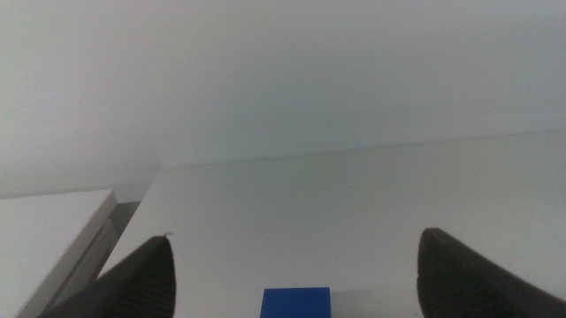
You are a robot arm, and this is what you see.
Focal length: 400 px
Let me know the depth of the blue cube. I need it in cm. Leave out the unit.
29.2

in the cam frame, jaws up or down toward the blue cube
down

